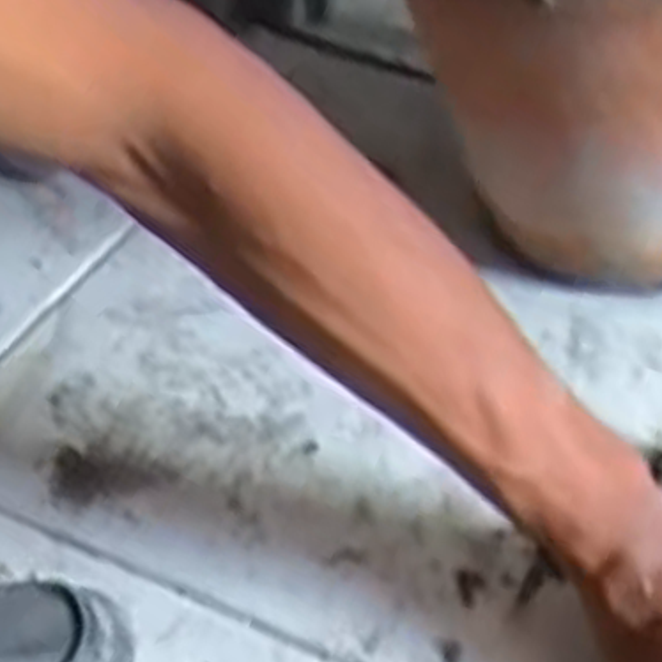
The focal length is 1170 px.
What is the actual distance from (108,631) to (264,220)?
195 mm

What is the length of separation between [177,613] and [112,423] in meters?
0.122

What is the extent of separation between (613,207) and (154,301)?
0.261 meters

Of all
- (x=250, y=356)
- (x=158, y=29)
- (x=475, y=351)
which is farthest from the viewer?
(x=250, y=356)

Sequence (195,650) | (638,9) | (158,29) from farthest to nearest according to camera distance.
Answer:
(195,650) → (638,9) → (158,29)

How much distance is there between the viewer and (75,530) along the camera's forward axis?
1.844ft

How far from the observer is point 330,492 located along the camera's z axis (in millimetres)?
554

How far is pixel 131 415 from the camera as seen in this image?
605mm

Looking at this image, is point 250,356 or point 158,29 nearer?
point 158,29

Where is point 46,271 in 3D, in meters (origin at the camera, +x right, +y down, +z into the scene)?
(-0.161, -0.034, 0.691)

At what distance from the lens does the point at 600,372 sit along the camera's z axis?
0.577 metres

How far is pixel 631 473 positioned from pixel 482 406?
0.258 feet

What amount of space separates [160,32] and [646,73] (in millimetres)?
230

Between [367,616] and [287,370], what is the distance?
15.1 centimetres

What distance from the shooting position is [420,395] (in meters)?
0.401

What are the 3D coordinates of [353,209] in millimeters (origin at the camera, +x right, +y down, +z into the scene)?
(7, -38, 373)

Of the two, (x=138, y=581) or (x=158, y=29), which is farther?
(x=138, y=581)

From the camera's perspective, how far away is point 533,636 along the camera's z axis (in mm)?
487

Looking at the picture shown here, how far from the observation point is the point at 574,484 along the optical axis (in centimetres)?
42.8

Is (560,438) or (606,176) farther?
(606,176)

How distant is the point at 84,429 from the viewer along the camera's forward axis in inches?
23.79

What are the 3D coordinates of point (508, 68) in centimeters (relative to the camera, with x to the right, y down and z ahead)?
(7.8, -11.6, 51.4)

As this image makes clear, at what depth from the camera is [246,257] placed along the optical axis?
0.374 meters
